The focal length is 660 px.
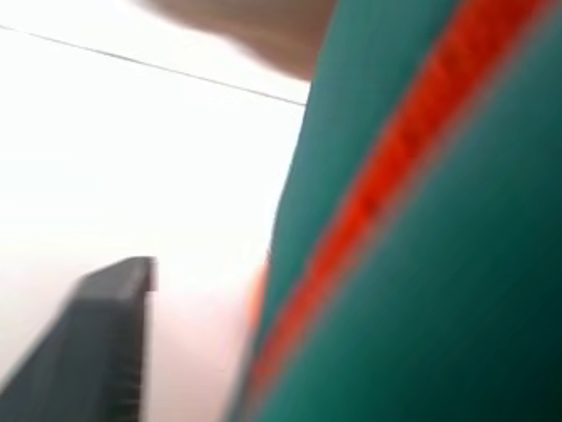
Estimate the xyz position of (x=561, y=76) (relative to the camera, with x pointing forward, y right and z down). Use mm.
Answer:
(57, 23, -11)

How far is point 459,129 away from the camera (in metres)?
0.063

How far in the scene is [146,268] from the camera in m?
0.099

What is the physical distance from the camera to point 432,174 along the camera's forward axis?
0.211ft

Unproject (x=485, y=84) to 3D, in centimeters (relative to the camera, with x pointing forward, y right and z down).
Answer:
(6.2, 1.8, -1.1)

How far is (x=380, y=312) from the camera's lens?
0.215 ft

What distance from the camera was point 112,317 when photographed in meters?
0.078

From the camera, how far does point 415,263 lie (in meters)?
0.064

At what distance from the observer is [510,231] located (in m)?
0.059

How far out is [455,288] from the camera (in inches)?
2.42

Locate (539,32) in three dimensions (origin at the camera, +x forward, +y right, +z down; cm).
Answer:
(5.9, 2.2, -1.5)

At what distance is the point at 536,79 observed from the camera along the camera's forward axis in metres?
0.059
